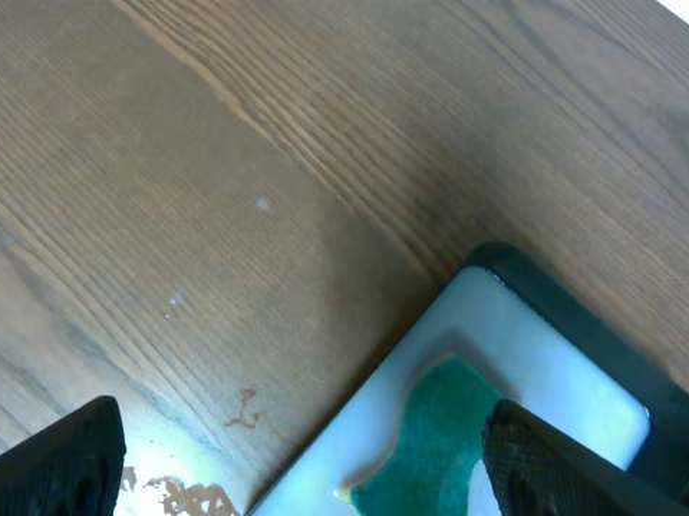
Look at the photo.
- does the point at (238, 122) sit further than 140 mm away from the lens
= yep
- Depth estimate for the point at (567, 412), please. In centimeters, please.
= 33.3
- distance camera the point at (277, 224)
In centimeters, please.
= 33.7
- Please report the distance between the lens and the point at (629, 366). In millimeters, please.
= 326
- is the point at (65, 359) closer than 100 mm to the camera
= nope
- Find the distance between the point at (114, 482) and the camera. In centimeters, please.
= 9.0
